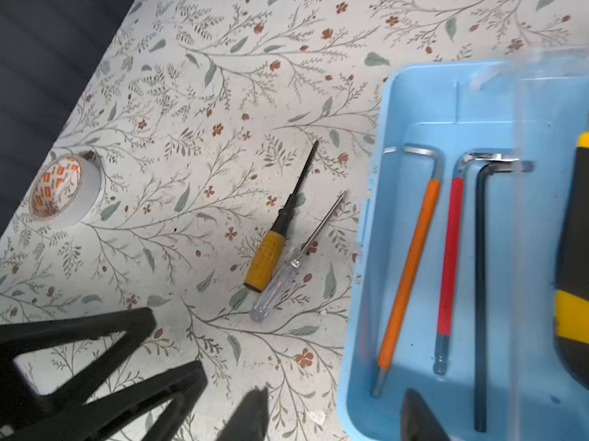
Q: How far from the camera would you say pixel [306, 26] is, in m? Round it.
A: 0.45
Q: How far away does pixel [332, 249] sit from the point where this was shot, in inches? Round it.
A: 13
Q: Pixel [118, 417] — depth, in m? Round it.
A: 0.14
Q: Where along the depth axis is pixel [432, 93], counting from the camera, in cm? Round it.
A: 30
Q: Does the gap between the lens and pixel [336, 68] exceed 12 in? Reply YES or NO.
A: YES.
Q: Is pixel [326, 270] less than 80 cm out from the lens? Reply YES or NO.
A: YES.
